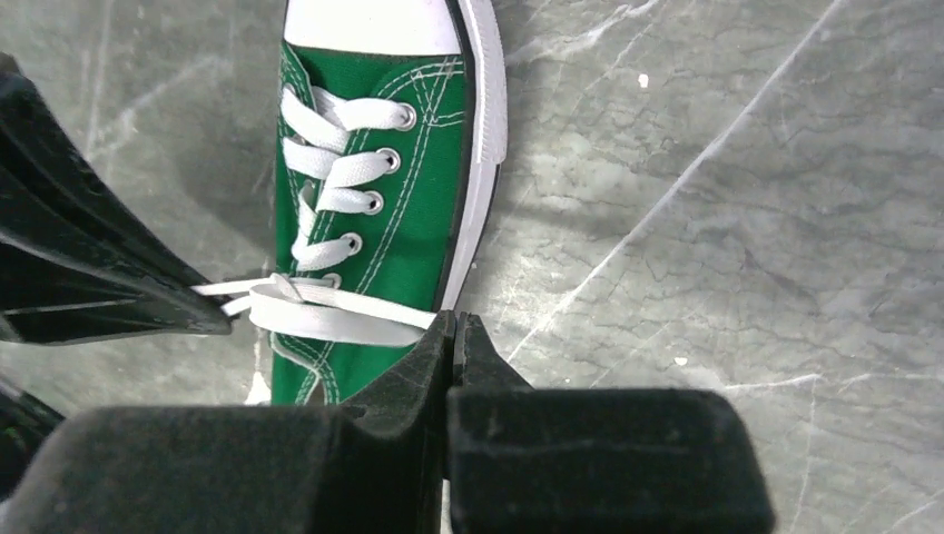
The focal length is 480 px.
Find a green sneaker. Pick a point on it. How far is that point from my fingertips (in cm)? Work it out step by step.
Where the fingertips would meet: pixel (462, 325), depth ~ 14.9 cm
Green sneaker: pixel (394, 110), depth ~ 16.5 cm
Forward = object depth - fingertip depth = 16.5 - 14.9 = 1.6 cm
Right of the fingertips ~ -2.4 cm
Down from the fingertips ~ -7.1 cm
Total distance = sqrt(forward**2 + right**2 + down**2) = sqrt(1.6**2 + (-2.4)**2 + (-7.1)**2) = 7.7 cm
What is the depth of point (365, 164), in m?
0.171
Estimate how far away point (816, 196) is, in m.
0.161
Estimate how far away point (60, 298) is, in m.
0.194
